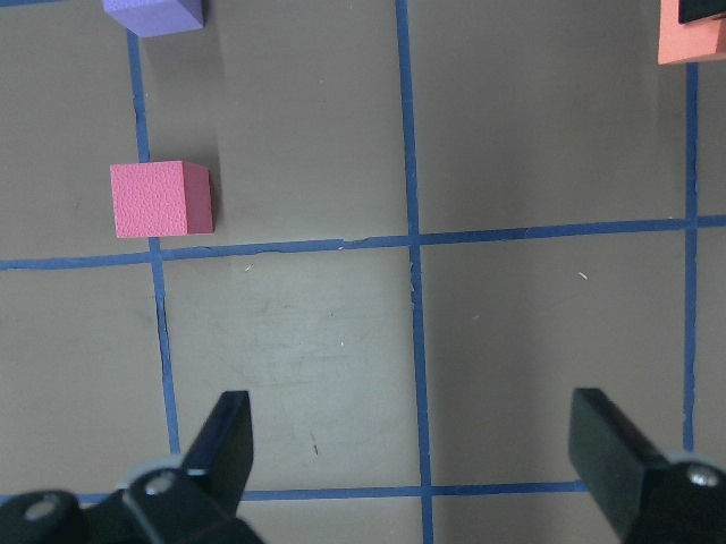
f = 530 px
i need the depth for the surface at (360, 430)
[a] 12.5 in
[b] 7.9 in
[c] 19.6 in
c
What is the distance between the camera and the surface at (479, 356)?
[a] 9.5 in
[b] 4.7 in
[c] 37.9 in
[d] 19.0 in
d
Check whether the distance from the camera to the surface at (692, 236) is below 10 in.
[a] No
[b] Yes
a
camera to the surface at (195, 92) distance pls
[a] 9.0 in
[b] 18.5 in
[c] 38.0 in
b
